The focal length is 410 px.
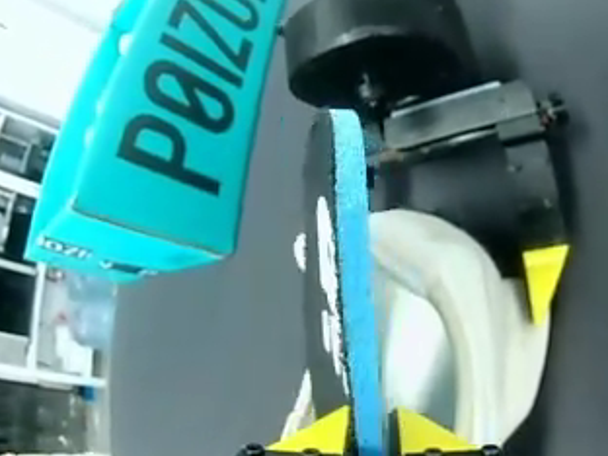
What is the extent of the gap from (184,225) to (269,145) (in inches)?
4.38

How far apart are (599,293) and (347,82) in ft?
0.510

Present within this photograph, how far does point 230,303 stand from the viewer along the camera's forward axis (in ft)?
1.177

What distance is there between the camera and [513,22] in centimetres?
23.9

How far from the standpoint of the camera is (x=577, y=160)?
0.610ft

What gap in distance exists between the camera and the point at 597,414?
0.143 metres

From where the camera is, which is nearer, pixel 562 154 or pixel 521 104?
pixel 521 104

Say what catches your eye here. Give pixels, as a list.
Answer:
- thin blue insole (345, 262)

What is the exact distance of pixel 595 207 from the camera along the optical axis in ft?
0.568

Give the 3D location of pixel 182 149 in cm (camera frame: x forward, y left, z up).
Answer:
(34.8, 10.8, 6.9)

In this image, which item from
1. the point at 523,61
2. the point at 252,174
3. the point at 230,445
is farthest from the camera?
the point at 252,174

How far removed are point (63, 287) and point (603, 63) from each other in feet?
8.616

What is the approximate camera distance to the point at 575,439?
146mm

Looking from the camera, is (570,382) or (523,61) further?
(523,61)

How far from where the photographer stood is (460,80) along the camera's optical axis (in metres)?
0.170

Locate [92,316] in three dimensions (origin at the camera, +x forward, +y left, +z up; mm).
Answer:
(2039, 1192, -462)

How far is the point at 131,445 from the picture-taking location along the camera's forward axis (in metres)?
0.446

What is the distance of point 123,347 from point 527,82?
547 mm
